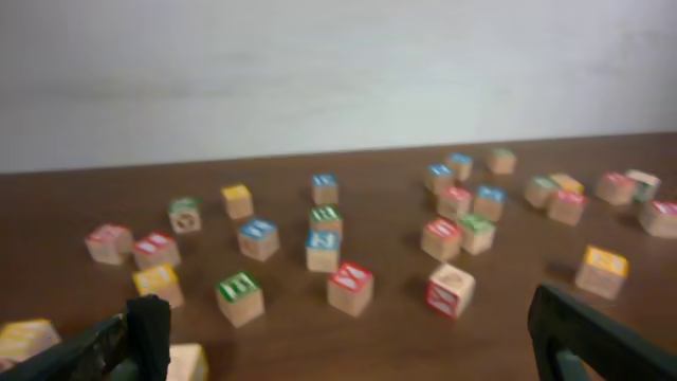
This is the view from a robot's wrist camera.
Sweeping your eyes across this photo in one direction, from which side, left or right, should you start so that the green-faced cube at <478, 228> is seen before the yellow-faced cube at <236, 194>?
Right.
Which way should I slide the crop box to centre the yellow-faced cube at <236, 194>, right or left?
Left.
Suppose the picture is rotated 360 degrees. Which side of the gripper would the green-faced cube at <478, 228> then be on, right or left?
Right.
